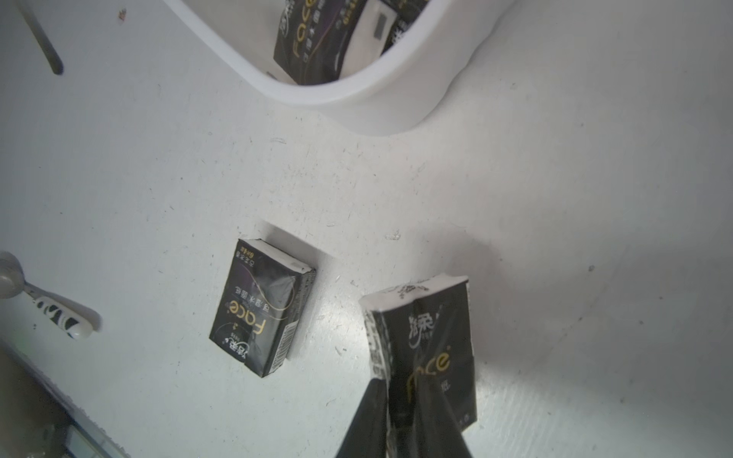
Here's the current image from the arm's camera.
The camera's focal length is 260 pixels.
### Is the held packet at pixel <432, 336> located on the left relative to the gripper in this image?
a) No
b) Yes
a

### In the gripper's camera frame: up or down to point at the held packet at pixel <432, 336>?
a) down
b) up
b

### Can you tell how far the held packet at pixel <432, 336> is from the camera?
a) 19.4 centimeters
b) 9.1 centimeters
b

